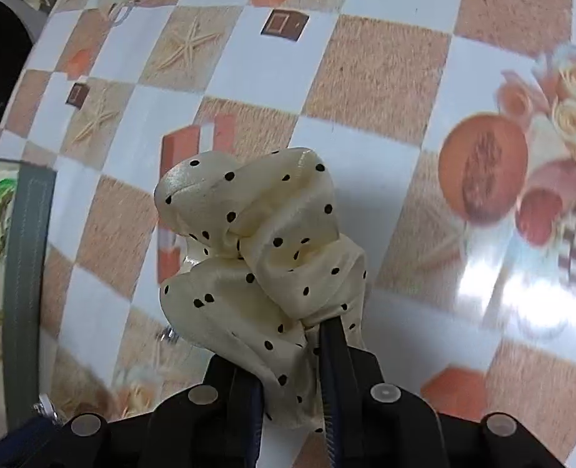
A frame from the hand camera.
dist the surface at 57,233 to the surface at 295,172: 23.3 centimetres.
Euclidean the surface at 273,234–the surface at 114,30: 26.7 centimetres.
range the surface at 333,415 to the surface at 13,328: 27.4 centimetres.
estimated depth of the surface at 13,328: 23.3 centimetres.
the surface at 114,30 camera depth: 25.8 centimetres.
